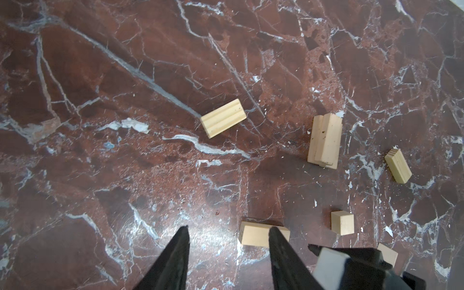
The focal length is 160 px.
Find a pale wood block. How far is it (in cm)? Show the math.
Location: (395, 160)
Opposite edges: (390, 150), (406, 182)
Span in pixels = √((406 − 390)² + (182 − 150)²) = 36 px
Physical span ≈ 6.7 cm
Distance from the camera = focal length × physical span / span in pixels = 160 × 6.7 / 36 = 29.8 cm
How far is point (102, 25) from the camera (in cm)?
20.3
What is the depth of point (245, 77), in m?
0.253
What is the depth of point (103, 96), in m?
0.200
